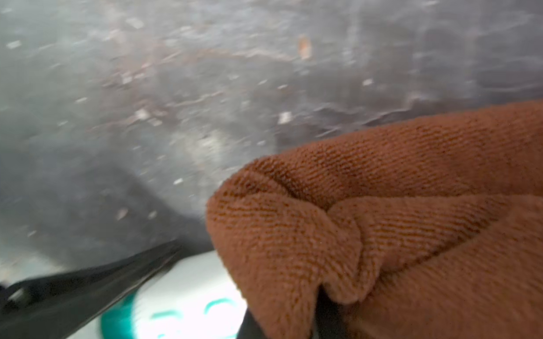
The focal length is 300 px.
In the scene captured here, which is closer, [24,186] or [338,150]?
[338,150]

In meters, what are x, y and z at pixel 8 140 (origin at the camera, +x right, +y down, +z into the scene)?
(-0.138, -0.015, 0.164)

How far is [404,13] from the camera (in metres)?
0.083

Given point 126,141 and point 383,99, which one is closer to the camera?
point 383,99

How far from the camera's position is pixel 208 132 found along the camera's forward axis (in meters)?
0.122

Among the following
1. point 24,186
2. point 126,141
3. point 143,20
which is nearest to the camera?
point 143,20

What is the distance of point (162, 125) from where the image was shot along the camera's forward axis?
5.03 inches

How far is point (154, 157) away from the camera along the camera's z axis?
0.445ft

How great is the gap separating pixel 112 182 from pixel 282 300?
4.45 inches

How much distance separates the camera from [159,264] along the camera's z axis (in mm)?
139

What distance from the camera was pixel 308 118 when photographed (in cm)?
10.6

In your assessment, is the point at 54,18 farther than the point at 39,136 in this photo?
No

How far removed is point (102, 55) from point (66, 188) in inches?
2.93

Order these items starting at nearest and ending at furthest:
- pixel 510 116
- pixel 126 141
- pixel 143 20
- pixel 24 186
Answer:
1. pixel 510 116
2. pixel 143 20
3. pixel 126 141
4. pixel 24 186

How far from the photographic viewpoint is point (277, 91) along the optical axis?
106mm

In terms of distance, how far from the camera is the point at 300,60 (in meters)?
0.099

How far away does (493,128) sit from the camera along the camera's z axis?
0.083 m

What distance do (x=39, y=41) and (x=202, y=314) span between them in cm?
13.0

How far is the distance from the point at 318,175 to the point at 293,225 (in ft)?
0.062

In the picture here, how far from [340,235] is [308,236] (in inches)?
0.40

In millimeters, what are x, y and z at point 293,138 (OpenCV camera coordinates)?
(9, -11, 111)

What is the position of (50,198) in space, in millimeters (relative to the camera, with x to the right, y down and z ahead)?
(-118, 13, 169)
